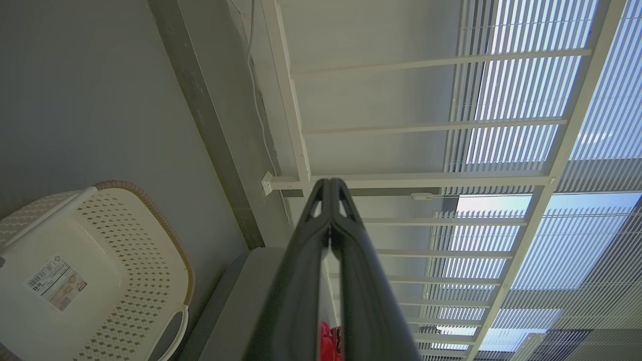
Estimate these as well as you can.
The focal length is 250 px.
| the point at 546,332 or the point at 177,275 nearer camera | The point at 177,275 |
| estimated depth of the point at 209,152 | 72.4 centimetres |
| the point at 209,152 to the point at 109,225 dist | 35.5 centimetres |
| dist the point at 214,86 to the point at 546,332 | 221.9 centimetres |
